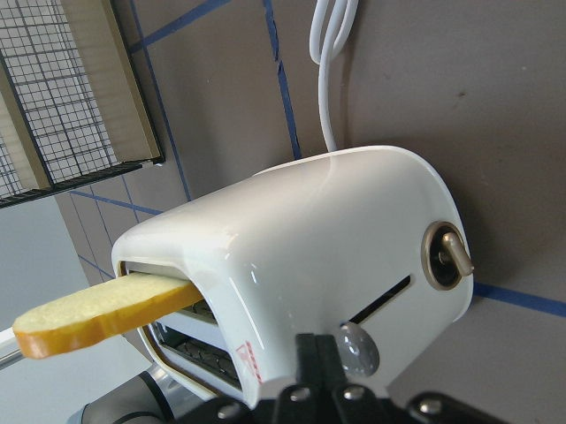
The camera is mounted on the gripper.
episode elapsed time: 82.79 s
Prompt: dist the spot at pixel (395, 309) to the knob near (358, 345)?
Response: 2.1 inches

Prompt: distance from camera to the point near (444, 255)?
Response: 9.0 inches

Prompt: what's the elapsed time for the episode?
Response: The elapsed time is 82.79 s.

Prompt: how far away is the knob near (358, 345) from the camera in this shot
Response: 6.4 inches

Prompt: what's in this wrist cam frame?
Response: A glossy white toaster lies on a brown surface marked with blue tape lines, with a yellow-edged bread slice at its slots and a wire-mesh rack off to the side.

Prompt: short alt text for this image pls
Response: White toaster with bread slice at its slot

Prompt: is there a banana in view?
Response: No, no banana.

